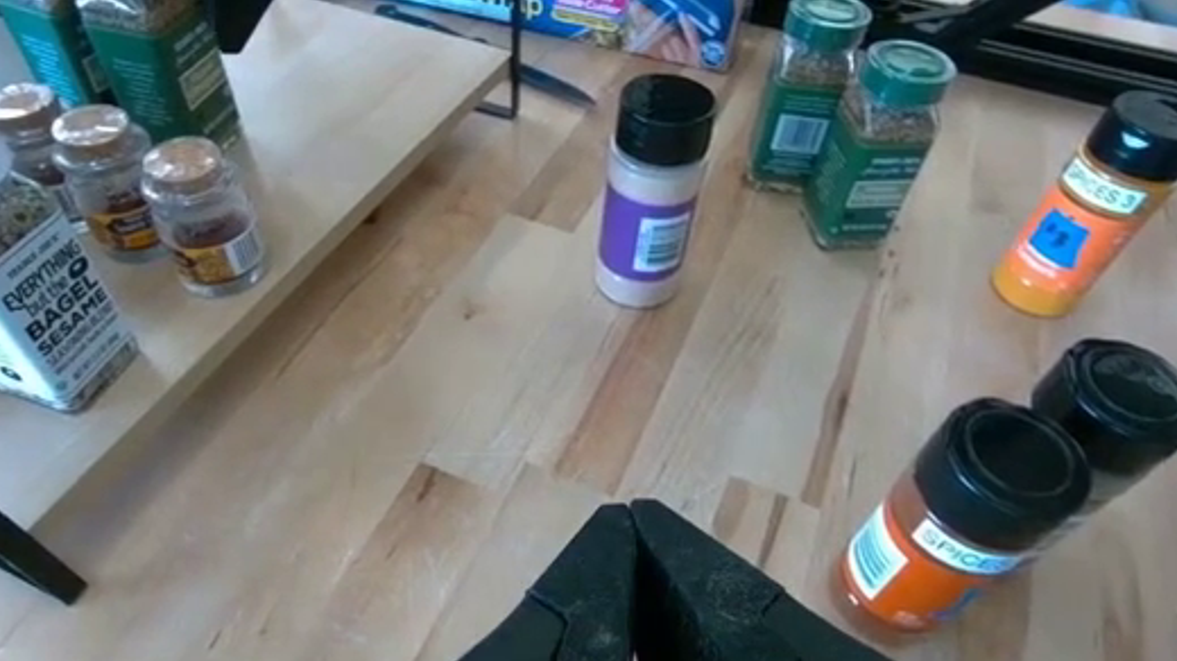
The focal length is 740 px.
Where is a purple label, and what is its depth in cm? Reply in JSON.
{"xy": [646, 229], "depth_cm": 36.2}
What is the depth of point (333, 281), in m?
0.408
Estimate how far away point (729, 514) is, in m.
0.329
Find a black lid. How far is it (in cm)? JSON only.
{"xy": [666, 100], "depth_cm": 33.2}
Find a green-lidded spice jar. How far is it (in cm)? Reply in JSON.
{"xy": [888, 118], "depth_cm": 37.8}
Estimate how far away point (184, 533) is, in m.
0.310
